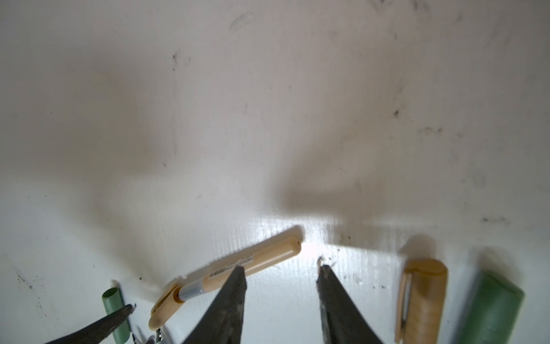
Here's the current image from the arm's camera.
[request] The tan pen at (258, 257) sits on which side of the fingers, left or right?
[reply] left
